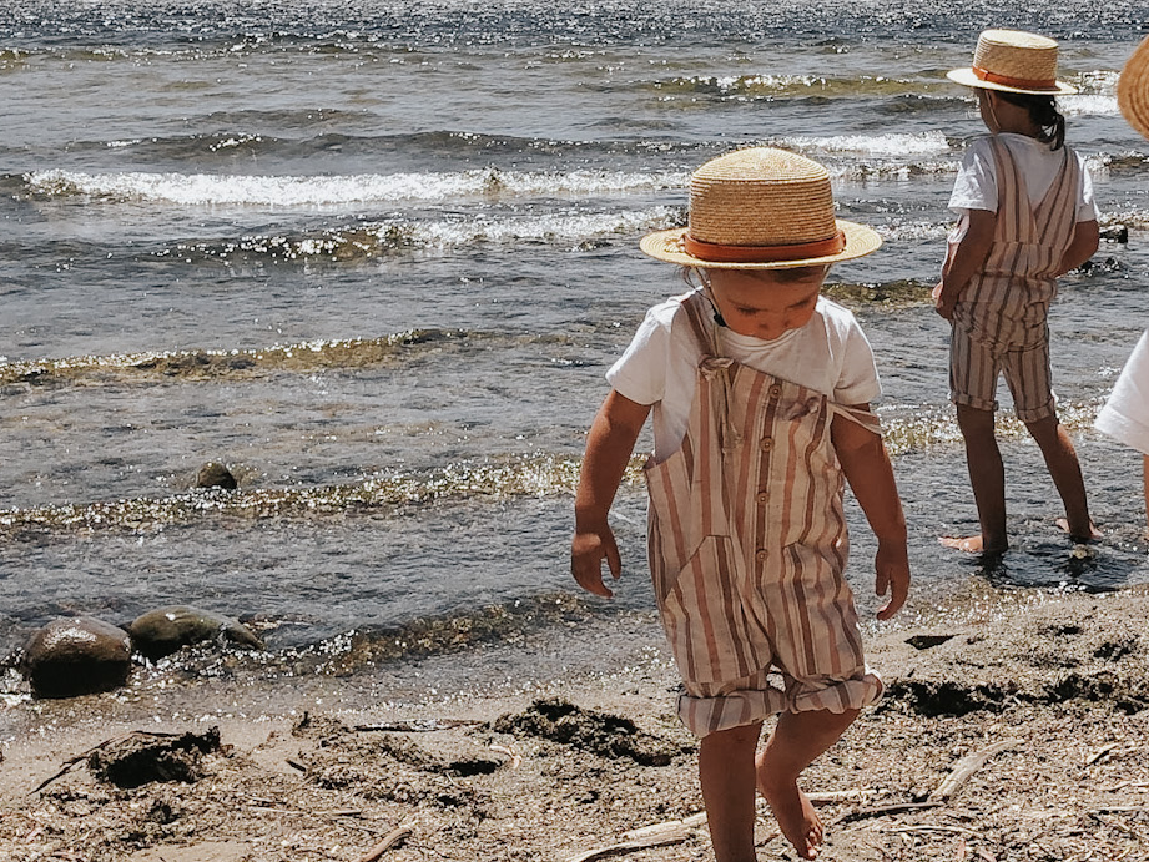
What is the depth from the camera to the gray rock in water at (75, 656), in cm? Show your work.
Edge pixels: (20, 656), (132, 656)
Physical size parallel to the image plane ≈ 33.3 cm
Size in pixels = 132 - 20 = 112 px
Focal length ≈ 1950 px
Depth = focal length · physical size / size in pixels = 1950 · 33.3 / 112 = 579.8 cm
